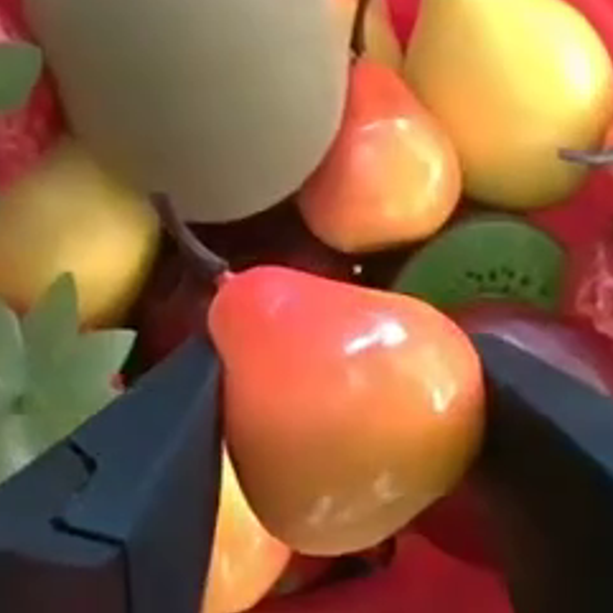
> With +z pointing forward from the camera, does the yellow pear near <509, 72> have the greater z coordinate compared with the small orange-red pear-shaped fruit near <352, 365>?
yes
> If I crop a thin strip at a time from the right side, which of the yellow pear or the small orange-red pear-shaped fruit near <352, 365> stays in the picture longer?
the small orange-red pear-shaped fruit
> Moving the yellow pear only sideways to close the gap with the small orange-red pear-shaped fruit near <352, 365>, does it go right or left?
left
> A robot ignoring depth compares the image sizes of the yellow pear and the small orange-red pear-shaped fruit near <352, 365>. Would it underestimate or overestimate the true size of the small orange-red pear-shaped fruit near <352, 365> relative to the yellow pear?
overestimate
